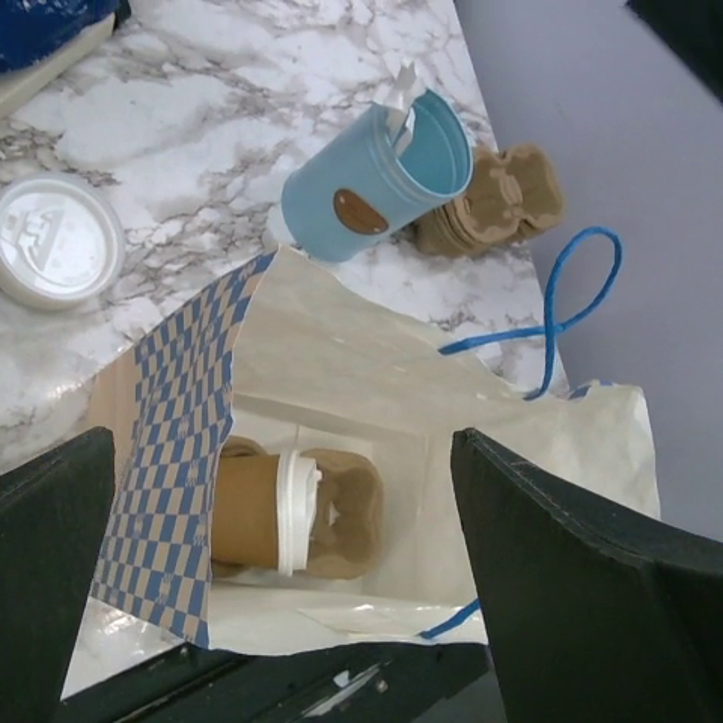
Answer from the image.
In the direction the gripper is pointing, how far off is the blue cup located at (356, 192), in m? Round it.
Looks like 0.36 metres.
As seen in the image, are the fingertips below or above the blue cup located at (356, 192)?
The fingertips appear below the blue cup located at (356, 192) in the image.
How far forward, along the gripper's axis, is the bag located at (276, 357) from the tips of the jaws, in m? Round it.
It's 0.16 metres.
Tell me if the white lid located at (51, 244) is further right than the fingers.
no
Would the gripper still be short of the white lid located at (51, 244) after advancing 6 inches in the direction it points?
yes
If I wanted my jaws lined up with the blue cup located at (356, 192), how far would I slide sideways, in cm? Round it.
Roughly 5 centimetres to the right.
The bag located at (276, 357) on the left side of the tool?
yes
